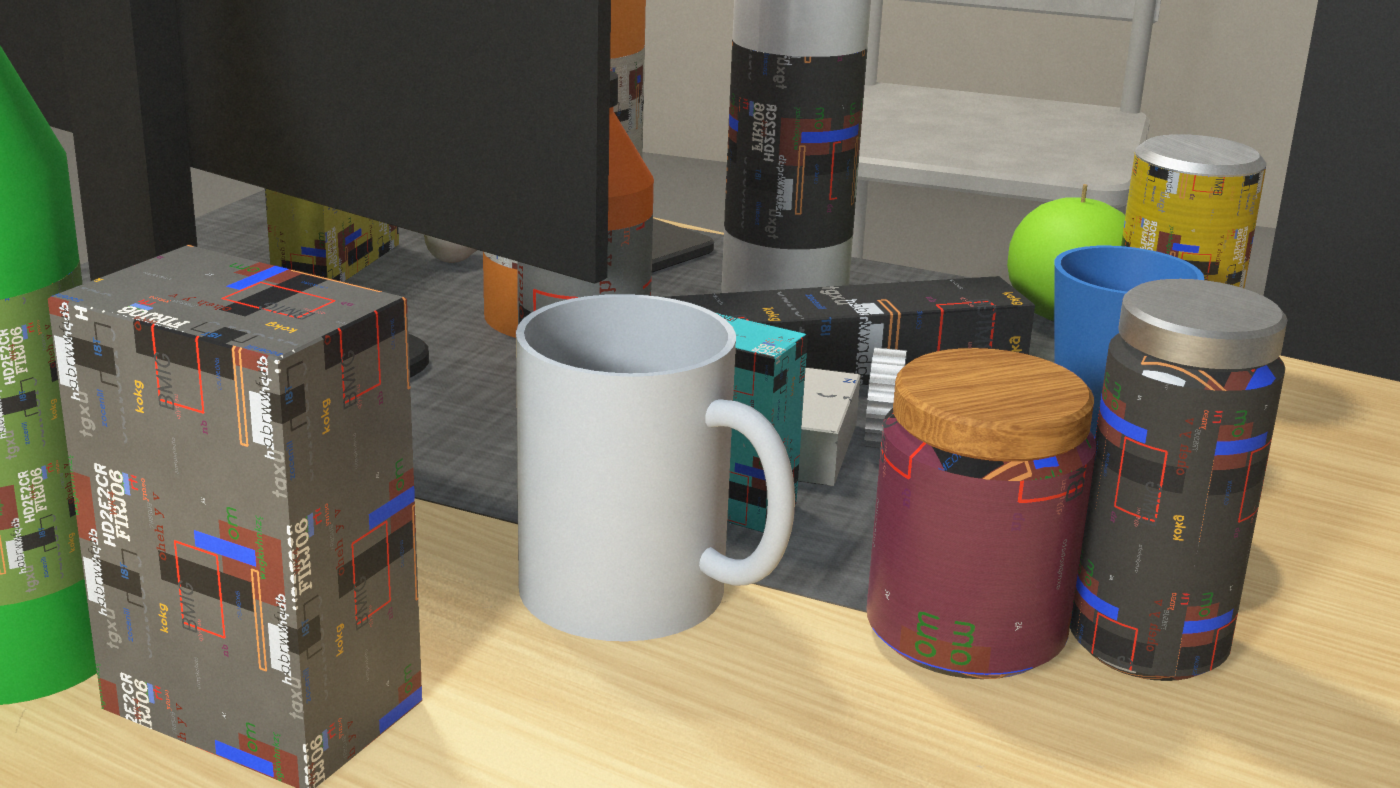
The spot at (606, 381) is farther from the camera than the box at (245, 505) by 0.08 m.
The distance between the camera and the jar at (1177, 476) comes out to 0.59 m.
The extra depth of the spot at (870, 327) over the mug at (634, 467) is 0.25 m.
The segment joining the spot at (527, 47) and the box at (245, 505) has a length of 0.24 m.
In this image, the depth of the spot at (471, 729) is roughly 0.58 m.
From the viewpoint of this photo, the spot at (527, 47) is 0.66 m away.
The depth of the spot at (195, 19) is 0.77 m.
